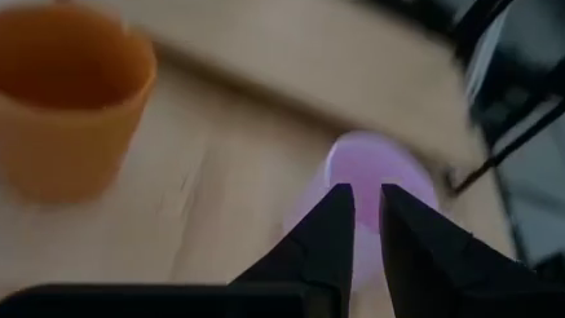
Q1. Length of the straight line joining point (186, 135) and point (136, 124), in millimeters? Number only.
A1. 96

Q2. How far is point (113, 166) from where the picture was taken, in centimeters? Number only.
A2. 28.2

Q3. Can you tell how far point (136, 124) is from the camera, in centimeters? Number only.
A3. 25.9

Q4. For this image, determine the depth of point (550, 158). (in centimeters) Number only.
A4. 236.8

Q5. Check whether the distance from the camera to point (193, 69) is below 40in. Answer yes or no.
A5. Yes

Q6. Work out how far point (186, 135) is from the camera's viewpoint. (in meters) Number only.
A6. 0.355

